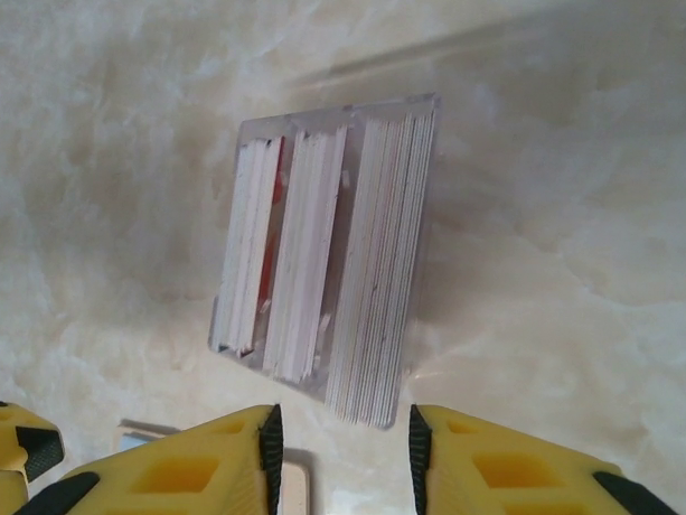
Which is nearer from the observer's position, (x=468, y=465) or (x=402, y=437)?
(x=468, y=465)

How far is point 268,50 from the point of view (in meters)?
0.252

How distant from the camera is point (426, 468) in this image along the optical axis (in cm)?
8.2

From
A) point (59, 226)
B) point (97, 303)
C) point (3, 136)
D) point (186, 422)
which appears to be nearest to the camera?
point (186, 422)

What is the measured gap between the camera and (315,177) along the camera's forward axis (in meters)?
0.150

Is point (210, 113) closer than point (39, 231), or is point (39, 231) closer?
point (210, 113)

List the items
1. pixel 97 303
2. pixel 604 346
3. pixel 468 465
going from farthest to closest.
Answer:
pixel 97 303
pixel 604 346
pixel 468 465

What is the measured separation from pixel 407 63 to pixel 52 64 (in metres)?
0.340

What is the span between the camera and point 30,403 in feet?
1.173

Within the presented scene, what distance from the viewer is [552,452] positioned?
0.225 ft

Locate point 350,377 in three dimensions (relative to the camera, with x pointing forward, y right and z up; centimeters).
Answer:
(13.3, 0.2, -3.6)

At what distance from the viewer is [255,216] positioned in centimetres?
17.1

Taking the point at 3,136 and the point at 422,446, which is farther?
the point at 3,136

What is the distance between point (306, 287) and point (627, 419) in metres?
0.123

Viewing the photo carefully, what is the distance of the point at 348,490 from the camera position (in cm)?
20.7

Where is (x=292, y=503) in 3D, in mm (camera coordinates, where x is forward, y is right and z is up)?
(222, -26, -125)

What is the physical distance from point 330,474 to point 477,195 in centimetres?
14.8

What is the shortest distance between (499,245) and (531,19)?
0.309ft

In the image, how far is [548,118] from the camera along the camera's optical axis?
0.174m

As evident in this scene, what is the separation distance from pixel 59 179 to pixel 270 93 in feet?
0.729

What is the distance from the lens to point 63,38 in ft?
1.221

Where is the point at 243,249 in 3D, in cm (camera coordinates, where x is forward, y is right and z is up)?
(17.5, -3.9, 0.3)

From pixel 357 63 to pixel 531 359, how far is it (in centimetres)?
16.1
